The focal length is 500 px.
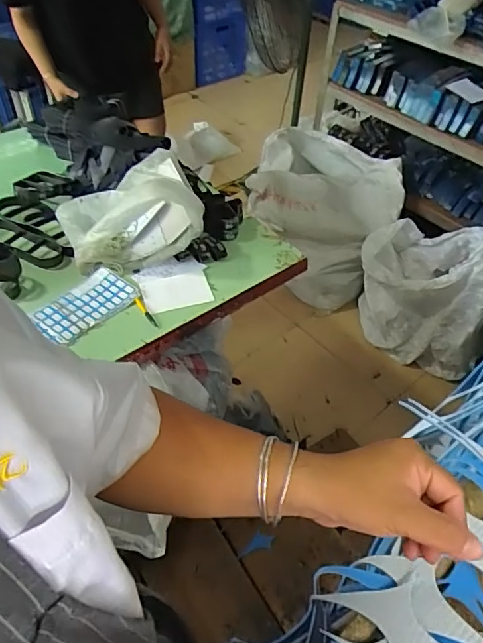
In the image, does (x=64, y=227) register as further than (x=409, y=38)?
No

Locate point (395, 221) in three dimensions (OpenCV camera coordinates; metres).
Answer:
(0.566, -0.368, 1.831)

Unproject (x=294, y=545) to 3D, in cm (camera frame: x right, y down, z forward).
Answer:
(14.1, 60.0, 133.1)

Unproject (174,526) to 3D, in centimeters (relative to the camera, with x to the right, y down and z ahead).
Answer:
(-18.2, 56.1, 135.8)

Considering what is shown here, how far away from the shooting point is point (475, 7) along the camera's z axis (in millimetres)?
1502

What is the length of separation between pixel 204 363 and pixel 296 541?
23.43 inches

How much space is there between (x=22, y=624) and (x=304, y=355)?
1.775 meters

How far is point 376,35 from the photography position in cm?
175.9

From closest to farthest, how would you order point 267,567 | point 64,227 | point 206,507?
point 206,507 < point 64,227 < point 267,567

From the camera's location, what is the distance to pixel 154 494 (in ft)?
1.305

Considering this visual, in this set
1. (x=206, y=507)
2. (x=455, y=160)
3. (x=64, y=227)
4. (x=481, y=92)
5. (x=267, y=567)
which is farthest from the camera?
(x=455, y=160)

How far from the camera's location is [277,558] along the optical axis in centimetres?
131.6

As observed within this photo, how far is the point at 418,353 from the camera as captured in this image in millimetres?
1857

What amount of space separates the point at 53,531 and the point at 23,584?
2.2cm

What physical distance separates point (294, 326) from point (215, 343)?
0.941m

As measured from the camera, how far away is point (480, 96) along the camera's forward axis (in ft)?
5.265

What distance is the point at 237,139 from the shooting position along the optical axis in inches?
108.85

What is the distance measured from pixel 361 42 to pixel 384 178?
0.495 metres

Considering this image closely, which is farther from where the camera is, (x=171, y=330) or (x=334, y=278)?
(x=334, y=278)

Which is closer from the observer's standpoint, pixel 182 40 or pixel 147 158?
pixel 147 158

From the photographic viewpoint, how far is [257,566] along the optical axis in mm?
1303

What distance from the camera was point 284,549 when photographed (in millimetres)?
1320

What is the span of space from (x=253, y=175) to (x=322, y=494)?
5.489 feet
